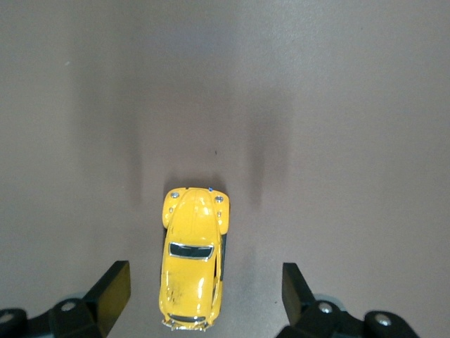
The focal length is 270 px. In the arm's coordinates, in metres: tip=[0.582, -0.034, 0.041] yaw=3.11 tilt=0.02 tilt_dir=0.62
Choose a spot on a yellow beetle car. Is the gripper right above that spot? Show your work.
Yellow beetle car: pixel (195, 213)
Going straight down, the gripper lands at: (210, 255)
Error right in the picture ≈ -0.010 m
Error up in the picture ≈ 0.028 m
Picture right, in the arm's axes = (cos(yaw), sin(yaw)) = (cos(3.11), sin(3.11)) = (-1.000, 0.032)
Picture up, in the arm's axes = (-sin(yaw), cos(yaw)) = (-0.032, -1.000)
Move = error right · picture right + error up · picture up = -0.010 · (-1.000, 0.032) + 0.028 · (-0.032, -1.000) = (0.009, -0.028) m
Target = tip + move = (0.582, -0.034) + (0.009, -0.028) = (0.591, -0.062) m
Length of the move = √(0.009² + (-0.028)²) = 0.029 m
Lined up (within 0.02 m)? 0.029 ≥ 0.02, so no
